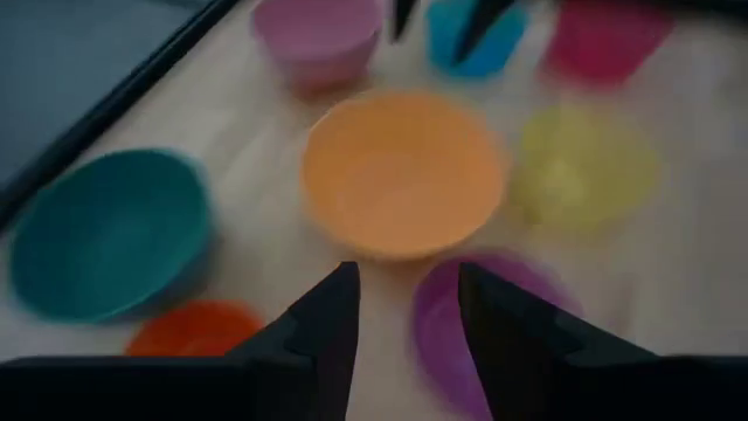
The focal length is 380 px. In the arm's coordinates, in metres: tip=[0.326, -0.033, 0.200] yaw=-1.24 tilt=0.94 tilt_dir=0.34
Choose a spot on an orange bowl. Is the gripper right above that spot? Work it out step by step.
Orange bowl: at (403, 174)
Where the gripper would land: (396, 392)
Gap right in the image ≈ 0.013 m
Gap up in the image ≈ 0.200 m
Image right, in the arm's axes = (cos(yaw), sin(yaw)) = (cos(-1.24), sin(-1.24)) = (0.325, -0.946)
Image up, in the arm's axes = (-sin(yaw), cos(yaw)) = (0.946, 0.325)
Move = gap right × image right + gap up × image up = 0.013 × (0.325, -0.946) + 0.200 × (0.946, 0.325) = (0.193, 0.053) m
Goal = tip + move = (0.326, -0.033) + (0.193, 0.053) = (0.519, 0.020) m
Distance to move = √(0.193² + 0.053²) = 0.200 m
Lined up (within 0.02 m)? 0.200 ≥ 0.02, so no
